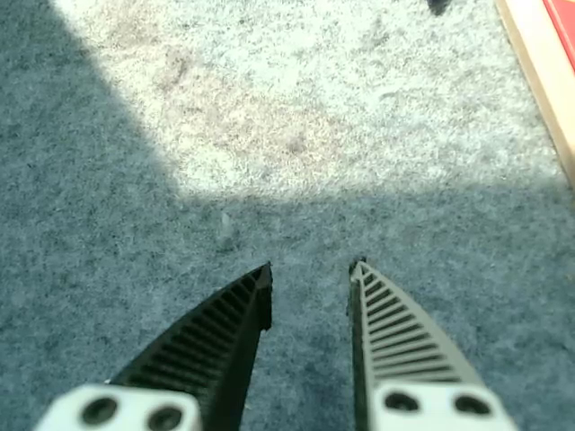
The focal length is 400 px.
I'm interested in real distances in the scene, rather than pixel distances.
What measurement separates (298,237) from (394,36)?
0.09 metres

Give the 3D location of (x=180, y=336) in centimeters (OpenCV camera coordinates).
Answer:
(-2.6, 2.9, 9.6)

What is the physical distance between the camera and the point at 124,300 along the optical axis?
0.541 ft

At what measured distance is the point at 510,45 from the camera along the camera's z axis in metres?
0.15

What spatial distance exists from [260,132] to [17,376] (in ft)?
0.48

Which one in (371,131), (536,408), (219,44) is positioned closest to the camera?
(536,408)

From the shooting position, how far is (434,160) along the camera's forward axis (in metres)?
0.15

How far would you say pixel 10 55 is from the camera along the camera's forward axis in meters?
0.21

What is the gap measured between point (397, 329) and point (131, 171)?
0.13m

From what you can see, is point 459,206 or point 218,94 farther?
point 218,94

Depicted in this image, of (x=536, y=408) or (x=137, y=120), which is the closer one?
(x=536, y=408)

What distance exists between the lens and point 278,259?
153mm

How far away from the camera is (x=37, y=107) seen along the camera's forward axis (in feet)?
0.65

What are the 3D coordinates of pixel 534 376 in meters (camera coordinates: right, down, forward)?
(0.077, 0.050, 0.126)

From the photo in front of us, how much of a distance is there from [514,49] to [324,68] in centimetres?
6.9

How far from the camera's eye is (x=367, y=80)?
0.16m

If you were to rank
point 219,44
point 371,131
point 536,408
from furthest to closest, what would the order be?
point 219,44
point 371,131
point 536,408

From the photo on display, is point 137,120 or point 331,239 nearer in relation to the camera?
point 331,239

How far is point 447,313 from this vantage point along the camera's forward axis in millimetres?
136

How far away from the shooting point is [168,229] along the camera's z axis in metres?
0.17

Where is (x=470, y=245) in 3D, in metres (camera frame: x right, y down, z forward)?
(0.062, 0.010, 0.138)

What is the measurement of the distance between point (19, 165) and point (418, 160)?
18.1 centimetres
